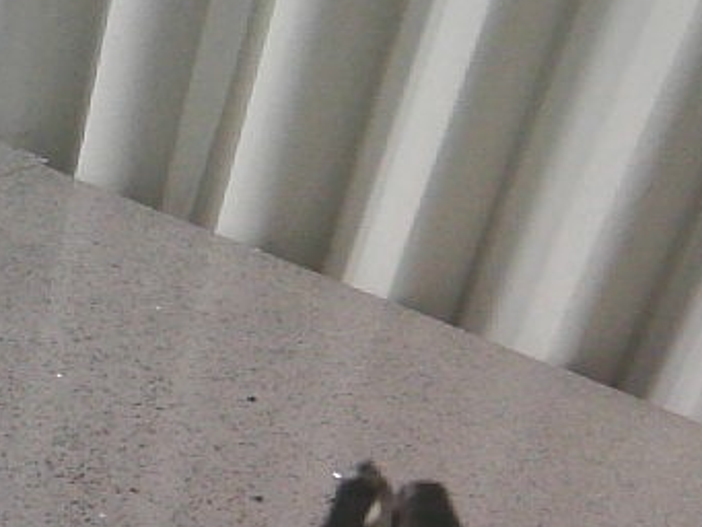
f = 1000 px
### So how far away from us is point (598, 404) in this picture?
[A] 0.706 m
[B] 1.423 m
[A] 0.706 m

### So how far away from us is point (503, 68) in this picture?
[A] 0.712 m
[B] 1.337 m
[A] 0.712 m

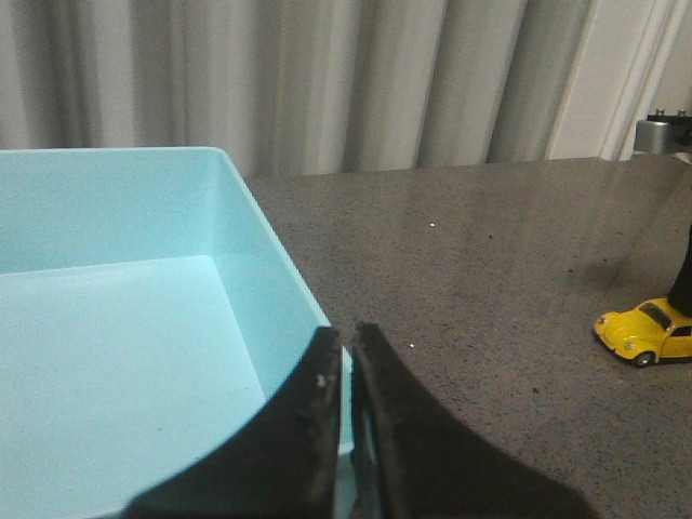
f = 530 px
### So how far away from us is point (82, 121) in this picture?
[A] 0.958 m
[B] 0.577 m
[B] 0.577 m

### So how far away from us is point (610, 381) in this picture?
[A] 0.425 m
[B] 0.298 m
[A] 0.425 m

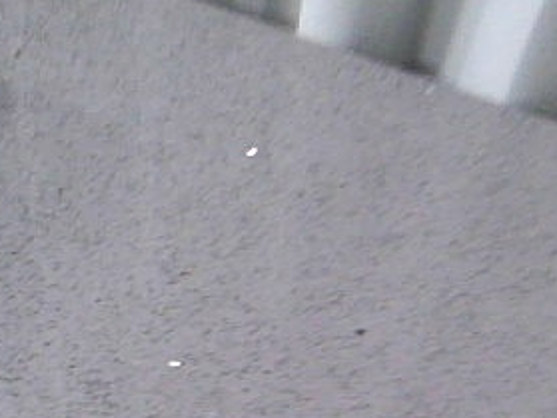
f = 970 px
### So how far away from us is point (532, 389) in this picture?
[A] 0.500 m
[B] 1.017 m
[A] 0.500 m

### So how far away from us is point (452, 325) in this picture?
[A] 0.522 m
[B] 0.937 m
[A] 0.522 m

